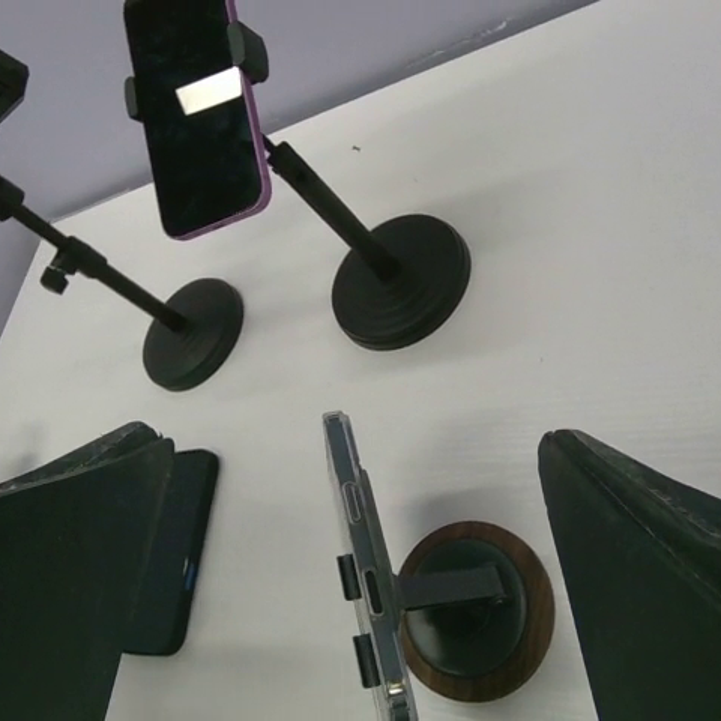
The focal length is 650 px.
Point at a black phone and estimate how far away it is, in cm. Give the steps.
Pixel: (167, 592)
Opposite edges: (151, 654), (202, 451)
Size in the image = √((202 - 151)² + (654 - 451)²) = 209 px
Actual size ≈ 14.7 cm
Depth = focal length × actual size / size in the image = 650 × 14.7 / 209 = 45.7 cm
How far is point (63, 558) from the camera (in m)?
0.097
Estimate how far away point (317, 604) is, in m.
0.408
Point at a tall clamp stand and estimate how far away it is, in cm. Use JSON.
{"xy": [193, 334], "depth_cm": 57.8}
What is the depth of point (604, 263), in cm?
40.8
